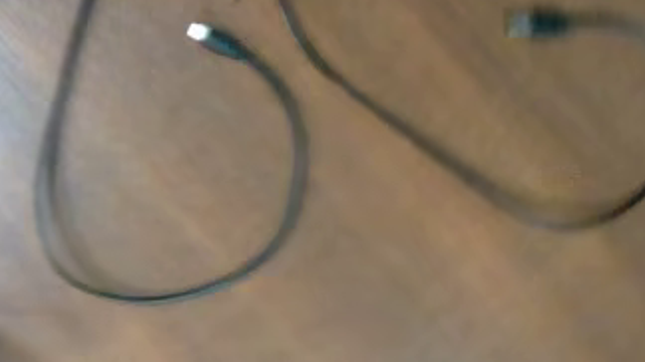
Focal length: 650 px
Question: point 60,124 further than 81 cm from cam
Answer: No.

Question: Measure how far point 532,56 and point 168,172 are from each other. [centimetres] Number only.
Answer: 20.5

Question: depth from camera for point 168,172
[centimetres] Number only.
Answer: 34.9

Question: i need the depth for point 144,189
[centimetres] Number only.
Answer: 34.9

Question: Is point 588,317 less than 17 cm out from the lens?
Answer: No.

